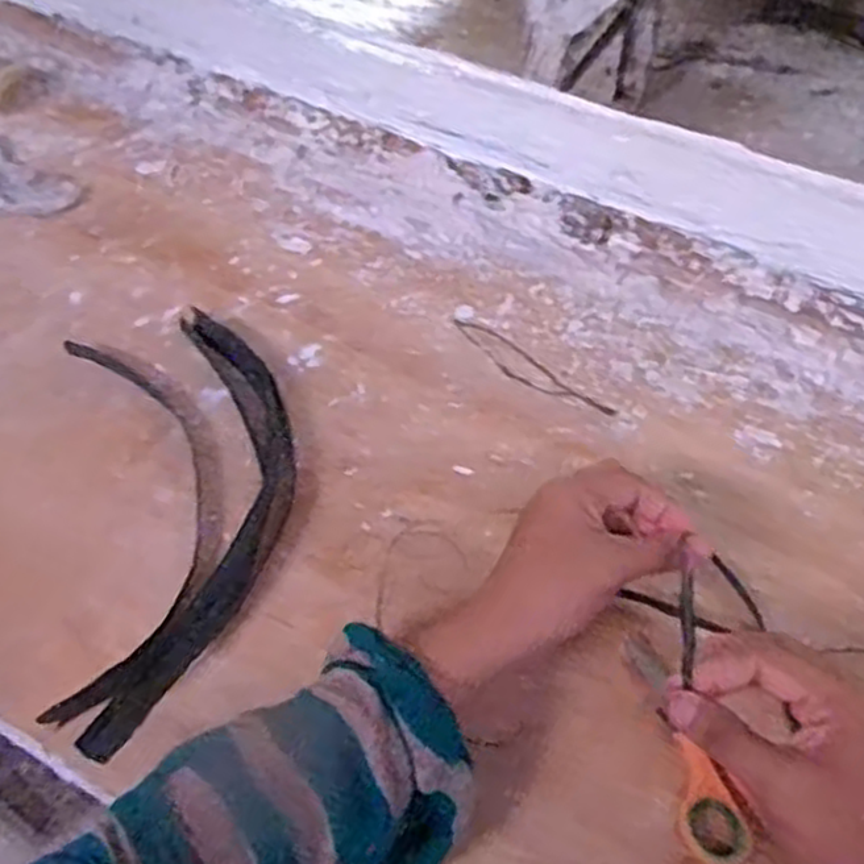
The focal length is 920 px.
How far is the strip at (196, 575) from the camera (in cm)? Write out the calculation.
Edges: (90, 344), (64, 725)
Real size ≈ 22.2 cm
Apparent size = √((90 − 64)² + (725 − 344)²) = 382 px
Depth = focal length × real size / apparent size = 920 × 22.2 / 382 = 53.5 cm
